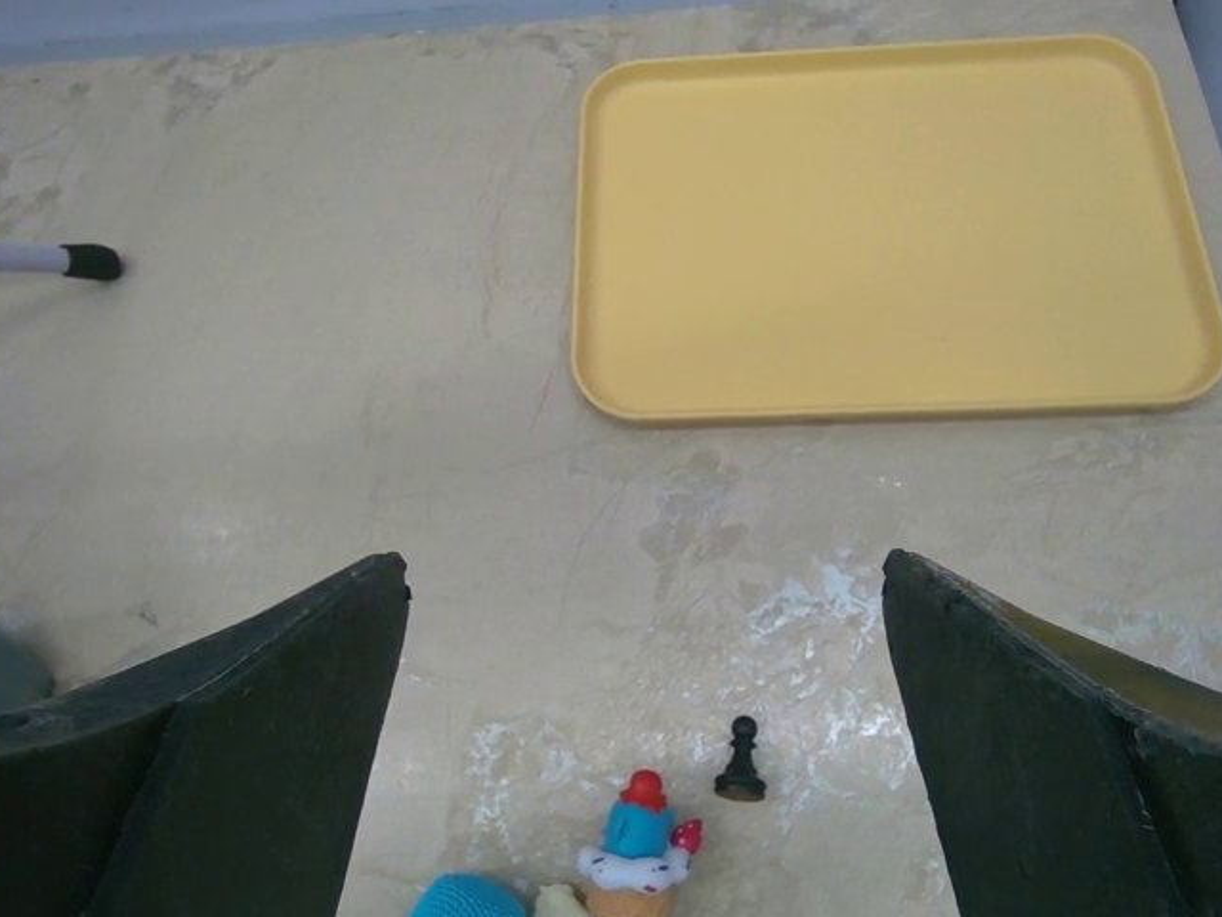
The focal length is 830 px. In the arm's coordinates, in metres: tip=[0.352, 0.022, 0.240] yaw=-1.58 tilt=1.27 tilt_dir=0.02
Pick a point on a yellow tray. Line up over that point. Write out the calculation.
Yellow tray: pixel (886, 230)
Where the gripper would land: (690, 764)
Gap right in the picture ≈ 0.109 m
Gap up in the picture ≈ 0.258 m
Picture right, in the arm's axes = (cos(yaw), sin(yaw)) = (cos(-1.58), sin(-1.58)) = (-0.009, -1.000)
Picture up, in the arm's axes = (-sin(yaw), cos(yaw)) = (1.000, -0.009)
Move = gap right · picture right + gap up · picture up = 0.109 · (-0.009, -1.000) + 0.258 · (1.000, -0.009) = (0.257, -0.111) m
Goal = tip + move = (0.352, 0.022) + (0.257, -0.111) = (0.609, -0.089) m
Distance to move = √(0.257² + (-0.111)²) = 0.280 m
Lined up to begin with (within 0.02 m)? 0.280 ≥ 0.02, so no
